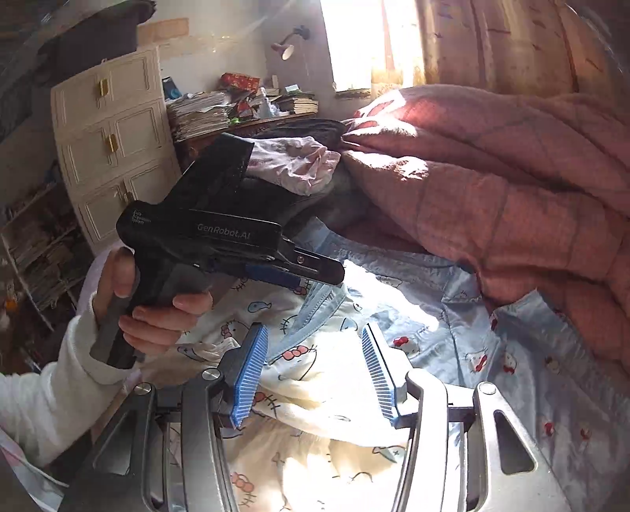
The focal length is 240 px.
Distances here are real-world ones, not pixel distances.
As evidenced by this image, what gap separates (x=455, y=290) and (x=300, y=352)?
0.186 meters

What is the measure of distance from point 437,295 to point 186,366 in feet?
0.943

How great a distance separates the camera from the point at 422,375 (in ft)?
0.241

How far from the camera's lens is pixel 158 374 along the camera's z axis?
188 millimetres

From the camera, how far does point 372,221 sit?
42.6cm

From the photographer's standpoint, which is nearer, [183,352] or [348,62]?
[183,352]

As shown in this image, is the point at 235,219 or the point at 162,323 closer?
the point at 235,219

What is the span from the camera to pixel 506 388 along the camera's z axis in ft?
0.488

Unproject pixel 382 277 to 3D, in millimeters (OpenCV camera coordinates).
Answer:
(88, 15, 309)

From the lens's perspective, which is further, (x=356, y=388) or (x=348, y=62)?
(x=348, y=62)

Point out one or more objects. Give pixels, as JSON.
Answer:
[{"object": "cream cabinet", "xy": [114, 138]}]

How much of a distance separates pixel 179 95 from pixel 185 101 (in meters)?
0.370

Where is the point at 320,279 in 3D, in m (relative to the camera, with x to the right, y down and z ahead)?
(0.004, 0.010, 0.169)

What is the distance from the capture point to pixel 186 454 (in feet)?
0.135

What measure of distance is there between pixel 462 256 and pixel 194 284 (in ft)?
0.941

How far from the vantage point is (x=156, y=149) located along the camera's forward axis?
97.0cm

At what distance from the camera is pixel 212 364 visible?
0.184 metres

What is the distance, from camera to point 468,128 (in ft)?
0.886
